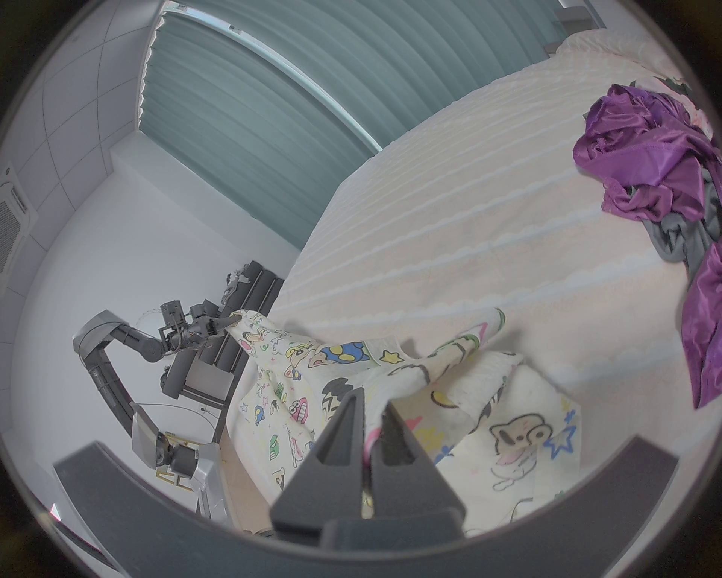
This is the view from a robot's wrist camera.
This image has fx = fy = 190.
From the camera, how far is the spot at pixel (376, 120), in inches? 42.1 in
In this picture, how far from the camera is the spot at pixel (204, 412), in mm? 1509 mm
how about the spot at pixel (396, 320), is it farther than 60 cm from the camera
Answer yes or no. no
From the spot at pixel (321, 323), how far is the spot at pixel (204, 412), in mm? 2316 mm
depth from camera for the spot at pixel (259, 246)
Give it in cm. 208.7 cm
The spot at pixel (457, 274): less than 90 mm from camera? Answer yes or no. no
